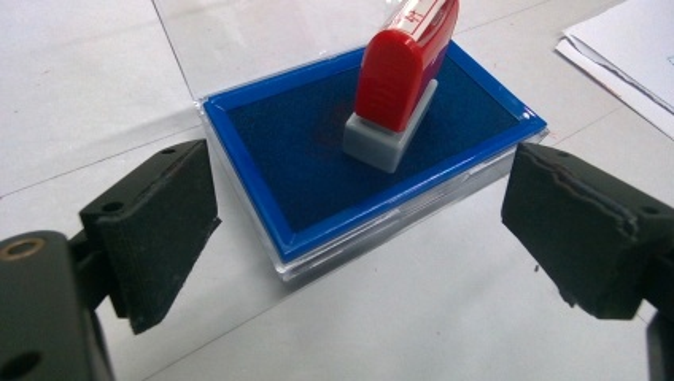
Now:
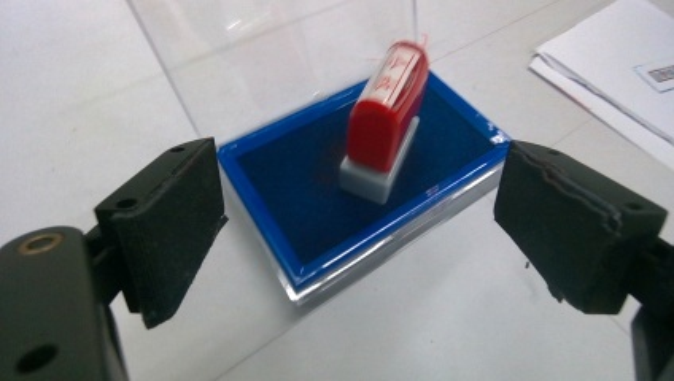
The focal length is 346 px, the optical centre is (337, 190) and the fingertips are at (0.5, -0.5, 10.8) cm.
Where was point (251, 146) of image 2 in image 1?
[245, 100]
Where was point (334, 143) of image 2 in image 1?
[339, 105]
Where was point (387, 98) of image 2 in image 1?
[411, 30]
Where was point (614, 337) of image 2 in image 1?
[628, 341]
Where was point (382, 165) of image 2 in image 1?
[395, 125]
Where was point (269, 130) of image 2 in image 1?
[266, 85]
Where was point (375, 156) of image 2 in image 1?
[390, 109]
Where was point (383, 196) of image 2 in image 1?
[393, 162]
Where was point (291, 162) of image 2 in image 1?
[289, 120]
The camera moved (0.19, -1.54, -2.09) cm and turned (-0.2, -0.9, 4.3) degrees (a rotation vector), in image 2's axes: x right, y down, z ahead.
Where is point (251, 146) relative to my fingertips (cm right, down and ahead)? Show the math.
Match in image 1: (245, 100)
Lens distortion: small
Corrected for the turn = (245, 100) rotated by (0.2, 0.9, -4.3) degrees = (244, 106)
Parallax in y = 106 - 146 = -40 px
Pixels from centre = 106 - 190 = -84 px
Depth = (focal length * move down - pixels from centre * move ahead) / parallax = (346 * (-1.54) - (-84) * (-2.09)) / (-40) = (-532.84 - 175.56) / (-40) = -708.4 / (-40) = 17.7 cm
Right of the camera = (x - centre x) * depth / focal length = (251 - 337) * 17.7 / 346 = -4.4 cm
Down from the camera = (y - centre y) * depth / focal length = (146 - 190) * 17.7 / 346 = -2.3 cm
Offset = (right, down, depth) - fingertips = (-4.4, -2.3, 17.7) - (0.5, -0.5, 10.8) = (-4.9, -1.8, 6.9) cm
Would the fingertips close on that exact spot? no
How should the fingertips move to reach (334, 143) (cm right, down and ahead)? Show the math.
Match in image 1: (339, 105)
Lens distortion: small
Corrected for the turn = (339, 105) rotated by (0.2, 0.9, -4.3) degrees = (338, 104)
Parallax in y = 104 - 143 = -39 px
Pixels from centre = 104 - 190 = -86 px
Depth = (focal length * move down - pixels from centre * move ahead) / parallax = (346 * (-1.54) - (-86) * (-2.09)) / (-39) = (-532.84 - 179.74) / (-39) = -712.58 / (-39) = 18.3 cm
Right of the camera = (x - centre x) * depth / focal length = (334 - 337) * 18.3 / 346 = -0.2 cm
Down from the camera = (y - centre y) * depth / focal length = (143 - 190) * 18.3 / 346 = -2.5 cm
Offset = (right, down, depth) - fingertips = (-0.2, -2.5, 18.3) - (0.5, -0.5, 10.8) = (-0.7, -2.0, 7.5) cm
Would the fingertips close on that exact spot? no
